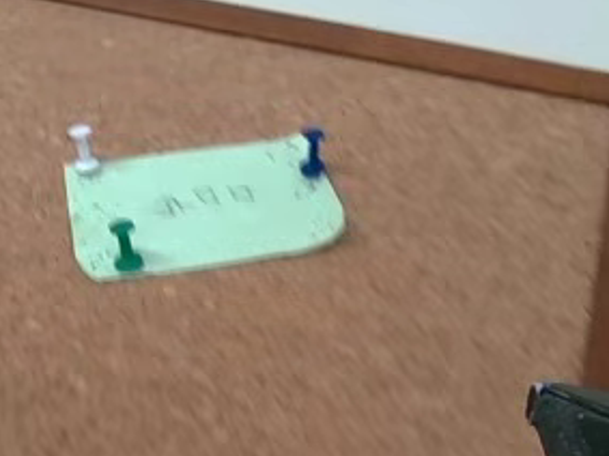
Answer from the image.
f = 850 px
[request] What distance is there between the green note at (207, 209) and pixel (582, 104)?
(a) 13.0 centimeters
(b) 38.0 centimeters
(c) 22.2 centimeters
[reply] a
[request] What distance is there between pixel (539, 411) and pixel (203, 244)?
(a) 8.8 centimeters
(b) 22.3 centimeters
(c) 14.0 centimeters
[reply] c
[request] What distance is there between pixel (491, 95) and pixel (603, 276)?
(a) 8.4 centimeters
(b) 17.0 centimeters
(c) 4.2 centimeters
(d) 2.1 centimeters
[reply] a
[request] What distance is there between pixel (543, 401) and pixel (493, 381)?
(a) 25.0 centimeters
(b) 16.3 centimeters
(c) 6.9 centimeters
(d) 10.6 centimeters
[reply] d
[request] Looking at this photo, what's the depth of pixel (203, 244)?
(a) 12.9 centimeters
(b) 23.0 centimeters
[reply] b
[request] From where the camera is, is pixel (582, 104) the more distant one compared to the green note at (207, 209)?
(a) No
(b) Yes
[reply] b
